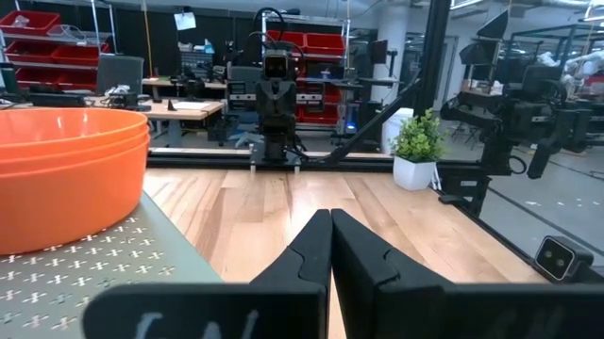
the spot at column 29, row 75 z distance from camera (cm): 376
the spot at column 523, row 196 depth from viewpoint (cm): 296
distance camera to the spot at column 411, row 65 (cm): 407
the spot at column 229, row 275 camera depth (cm): 39
the spot at column 291, row 201 farther than the spot at column 74, row 289 by (cm): 47
depth to the spot at column 508, row 257 (cm): 46
